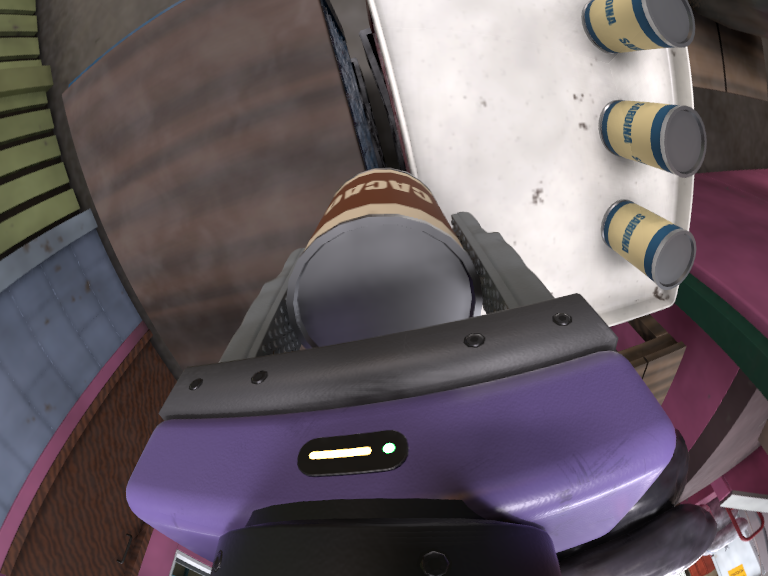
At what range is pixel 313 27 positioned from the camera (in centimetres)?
19.4

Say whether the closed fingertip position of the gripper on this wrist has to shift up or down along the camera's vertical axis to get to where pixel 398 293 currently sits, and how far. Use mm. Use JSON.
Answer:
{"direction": "down", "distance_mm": 24}

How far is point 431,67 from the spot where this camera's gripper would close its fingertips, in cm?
15.9

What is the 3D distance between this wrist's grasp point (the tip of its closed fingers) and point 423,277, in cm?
6.1

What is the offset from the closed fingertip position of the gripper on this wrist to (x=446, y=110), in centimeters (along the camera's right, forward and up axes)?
(5.0, 5.1, 12.0)

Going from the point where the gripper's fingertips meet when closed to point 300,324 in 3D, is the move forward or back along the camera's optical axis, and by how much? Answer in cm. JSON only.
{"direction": "back", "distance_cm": 4.8}

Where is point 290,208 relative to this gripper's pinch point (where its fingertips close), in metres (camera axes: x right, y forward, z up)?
(-0.078, 0.082, 0.045)

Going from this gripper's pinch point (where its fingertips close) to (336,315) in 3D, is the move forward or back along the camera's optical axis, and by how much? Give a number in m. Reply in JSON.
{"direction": "back", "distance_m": 0.048}

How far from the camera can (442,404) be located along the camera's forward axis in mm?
55

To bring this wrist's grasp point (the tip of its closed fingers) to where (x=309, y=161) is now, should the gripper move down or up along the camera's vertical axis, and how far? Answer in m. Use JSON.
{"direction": "up", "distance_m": 0.079}

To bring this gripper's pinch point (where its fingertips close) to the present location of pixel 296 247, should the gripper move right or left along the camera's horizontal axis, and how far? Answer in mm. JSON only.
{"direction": "left", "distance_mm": 77}

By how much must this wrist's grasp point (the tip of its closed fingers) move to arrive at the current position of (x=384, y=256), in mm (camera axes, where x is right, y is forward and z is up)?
(1, -61, -10)

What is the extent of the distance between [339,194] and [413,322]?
0.088m

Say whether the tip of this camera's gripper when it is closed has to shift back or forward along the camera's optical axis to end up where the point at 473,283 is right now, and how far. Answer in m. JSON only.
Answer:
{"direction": "back", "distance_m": 0.059}

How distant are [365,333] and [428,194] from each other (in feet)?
0.296

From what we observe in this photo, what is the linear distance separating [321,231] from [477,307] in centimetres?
6.9

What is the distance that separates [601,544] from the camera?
406mm

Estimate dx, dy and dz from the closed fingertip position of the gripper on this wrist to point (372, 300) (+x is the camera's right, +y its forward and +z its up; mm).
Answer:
(-4, -52, -27)

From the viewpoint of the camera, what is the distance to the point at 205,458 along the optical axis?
2.09 inches

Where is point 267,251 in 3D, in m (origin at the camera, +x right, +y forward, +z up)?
(-0.105, 0.286, 0.033)
